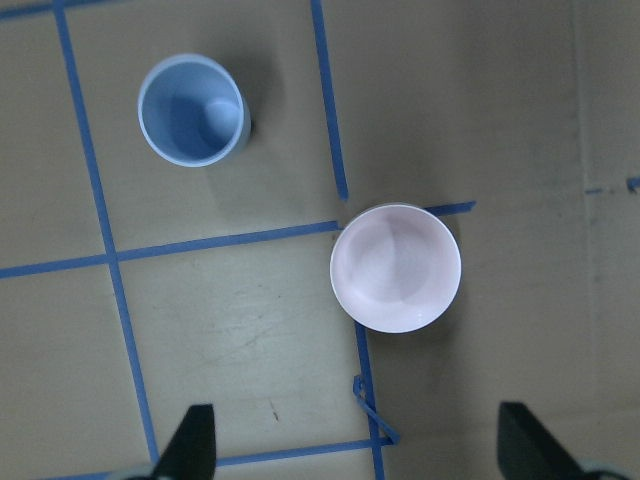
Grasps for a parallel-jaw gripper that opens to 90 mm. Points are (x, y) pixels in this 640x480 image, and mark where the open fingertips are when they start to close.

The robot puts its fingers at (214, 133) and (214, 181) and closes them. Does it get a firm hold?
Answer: Yes

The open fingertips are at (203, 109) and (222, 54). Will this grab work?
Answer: Yes

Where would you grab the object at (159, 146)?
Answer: [[217, 171], [220, 60]]

